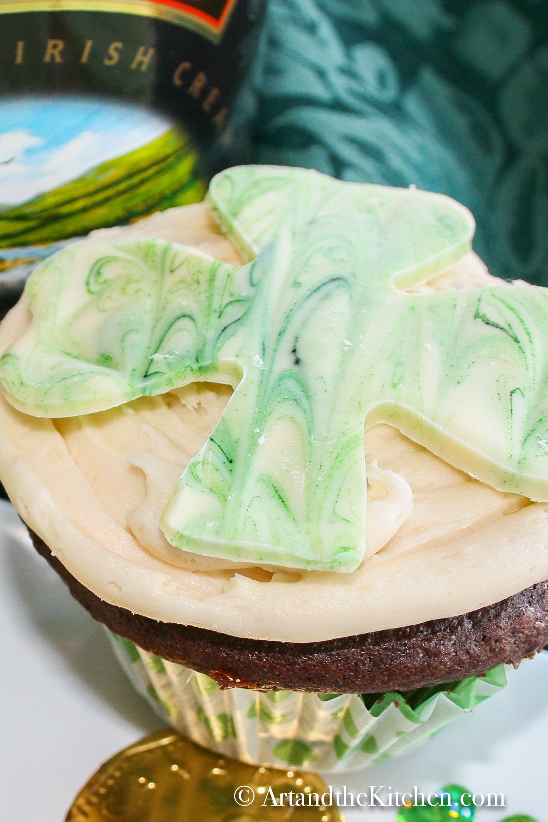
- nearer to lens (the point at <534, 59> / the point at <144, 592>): point at <144, 592>
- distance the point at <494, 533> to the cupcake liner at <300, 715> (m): 0.045
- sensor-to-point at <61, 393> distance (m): 0.162
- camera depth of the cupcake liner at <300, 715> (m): 0.177
